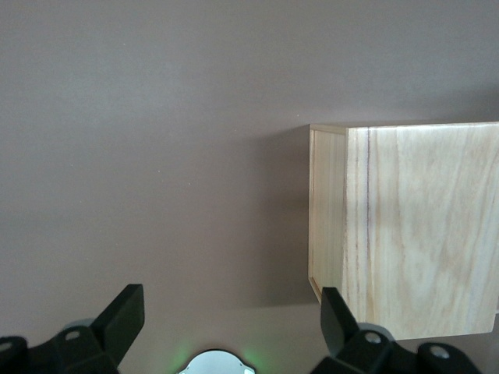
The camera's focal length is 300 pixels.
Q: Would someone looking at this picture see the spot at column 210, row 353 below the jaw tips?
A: Yes.
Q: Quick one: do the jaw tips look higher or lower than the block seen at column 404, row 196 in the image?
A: Lower.
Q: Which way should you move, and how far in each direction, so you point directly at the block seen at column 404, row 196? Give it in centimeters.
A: 22.6 cm right, then 3.0 cm up.
